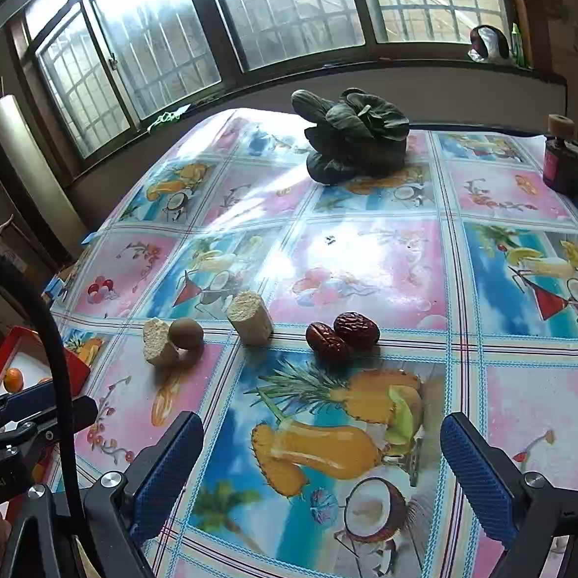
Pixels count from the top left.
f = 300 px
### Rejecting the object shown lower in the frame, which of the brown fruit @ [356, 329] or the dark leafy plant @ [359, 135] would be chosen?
The dark leafy plant

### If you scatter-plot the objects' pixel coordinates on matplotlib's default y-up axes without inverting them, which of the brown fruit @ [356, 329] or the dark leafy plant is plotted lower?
The dark leafy plant

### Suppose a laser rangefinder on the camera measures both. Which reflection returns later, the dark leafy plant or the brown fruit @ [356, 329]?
The dark leafy plant

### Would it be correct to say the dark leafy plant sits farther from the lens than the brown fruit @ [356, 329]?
Yes

